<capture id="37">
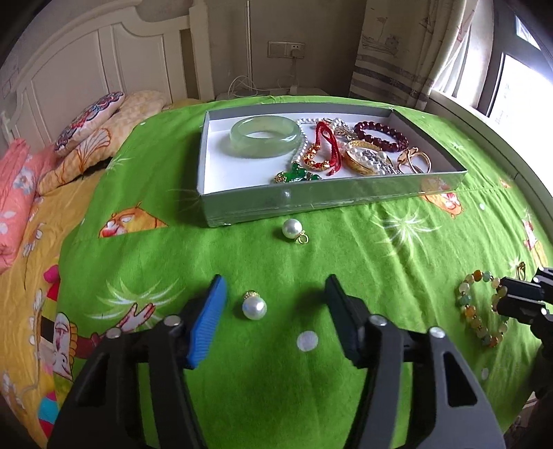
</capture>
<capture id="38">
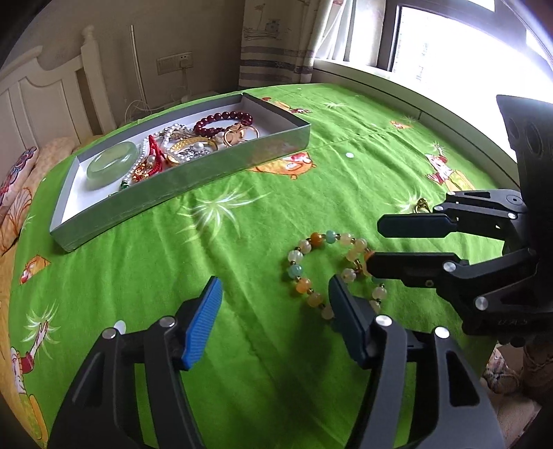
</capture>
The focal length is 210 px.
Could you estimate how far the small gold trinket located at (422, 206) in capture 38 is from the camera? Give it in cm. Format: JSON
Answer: {"result_cm": 18.1}
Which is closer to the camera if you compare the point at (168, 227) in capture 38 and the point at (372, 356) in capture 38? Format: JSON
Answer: {"result": "point at (372, 356) in capture 38"}
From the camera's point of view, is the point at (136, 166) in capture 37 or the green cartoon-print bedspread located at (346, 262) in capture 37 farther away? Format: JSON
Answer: {"result": "point at (136, 166) in capture 37"}
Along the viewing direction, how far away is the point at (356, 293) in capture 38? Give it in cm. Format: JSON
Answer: {"result_cm": 12.9}
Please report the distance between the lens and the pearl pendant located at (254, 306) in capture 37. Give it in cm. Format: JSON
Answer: {"result_cm": 11.0}
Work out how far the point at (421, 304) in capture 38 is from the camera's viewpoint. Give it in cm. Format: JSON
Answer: {"result_cm": 12.1}
